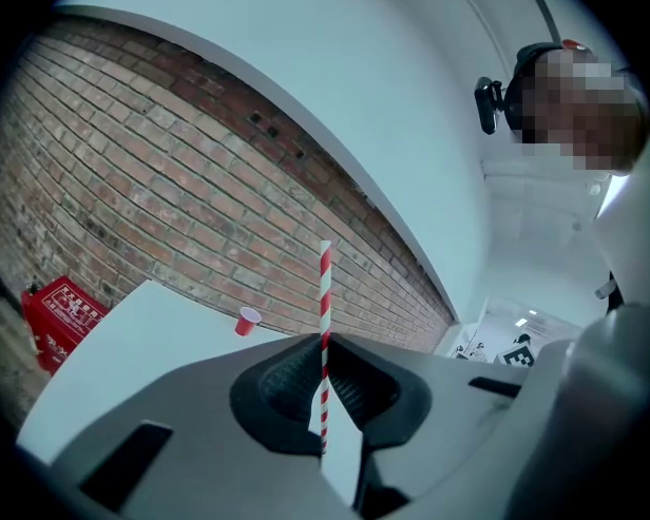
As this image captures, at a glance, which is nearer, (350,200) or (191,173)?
(191,173)

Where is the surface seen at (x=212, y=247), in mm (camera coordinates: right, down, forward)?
(-381, -42, 474)

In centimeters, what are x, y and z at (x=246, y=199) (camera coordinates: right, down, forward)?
(-26.7, -20.4, 48.8)

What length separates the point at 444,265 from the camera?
1040 millimetres

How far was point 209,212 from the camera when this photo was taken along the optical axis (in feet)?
1.451

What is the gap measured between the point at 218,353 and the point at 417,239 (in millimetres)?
950

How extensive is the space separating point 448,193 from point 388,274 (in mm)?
686

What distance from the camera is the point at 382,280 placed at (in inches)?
36.71

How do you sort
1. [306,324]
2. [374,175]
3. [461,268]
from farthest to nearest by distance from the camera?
[461,268], [306,324], [374,175]

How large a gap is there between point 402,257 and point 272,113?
1.020 metres

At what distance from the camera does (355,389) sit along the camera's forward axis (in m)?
0.078

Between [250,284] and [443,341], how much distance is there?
10.456ft

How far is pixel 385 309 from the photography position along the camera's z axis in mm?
1040

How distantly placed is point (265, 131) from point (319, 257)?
0.534 meters

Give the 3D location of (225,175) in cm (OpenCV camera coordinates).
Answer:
(-32.7, -27.6, 43.4)

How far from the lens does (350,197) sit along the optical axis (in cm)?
67.9

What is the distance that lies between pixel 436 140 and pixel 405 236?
2.002 ft

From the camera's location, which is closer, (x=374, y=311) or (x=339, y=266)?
(x=339, y=266)

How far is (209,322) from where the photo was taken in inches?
17.56

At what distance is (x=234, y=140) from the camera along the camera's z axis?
0.411 metres

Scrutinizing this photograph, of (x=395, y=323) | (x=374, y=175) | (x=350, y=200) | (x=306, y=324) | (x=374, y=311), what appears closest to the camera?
(x=374, y=175)

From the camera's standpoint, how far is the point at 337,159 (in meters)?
0.541

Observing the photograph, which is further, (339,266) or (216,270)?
(339,266)
